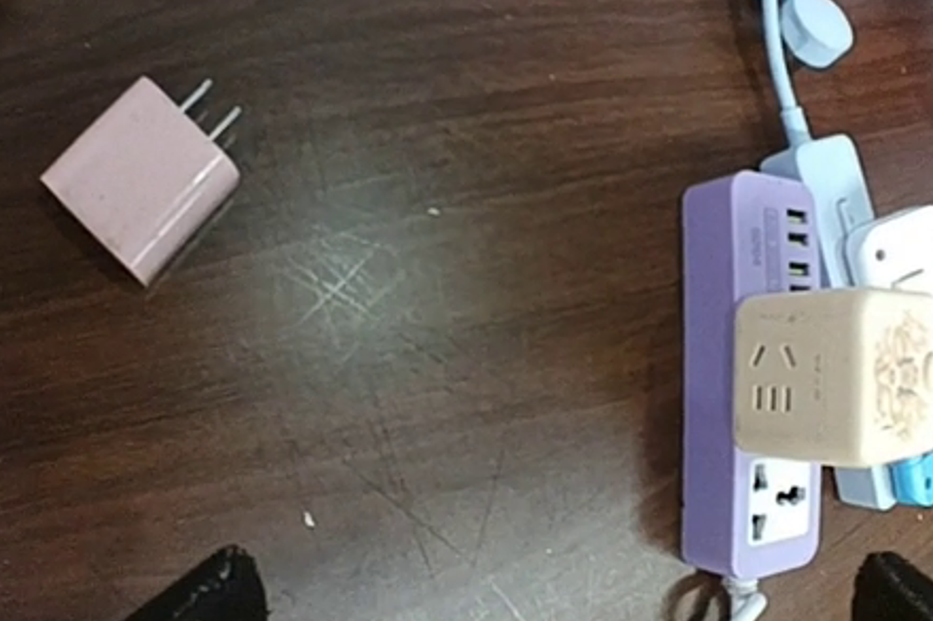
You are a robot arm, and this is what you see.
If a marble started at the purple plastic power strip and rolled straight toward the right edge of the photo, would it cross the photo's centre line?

No.

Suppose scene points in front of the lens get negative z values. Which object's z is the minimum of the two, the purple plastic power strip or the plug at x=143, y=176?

The purple plastic power strip.

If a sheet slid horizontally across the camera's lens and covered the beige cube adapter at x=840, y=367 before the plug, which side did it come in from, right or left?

Right.

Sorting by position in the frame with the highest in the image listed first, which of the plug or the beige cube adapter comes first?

The plug.

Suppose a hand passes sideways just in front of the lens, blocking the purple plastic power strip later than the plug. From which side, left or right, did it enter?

Left.

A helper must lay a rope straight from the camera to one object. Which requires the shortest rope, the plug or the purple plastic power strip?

The plug.

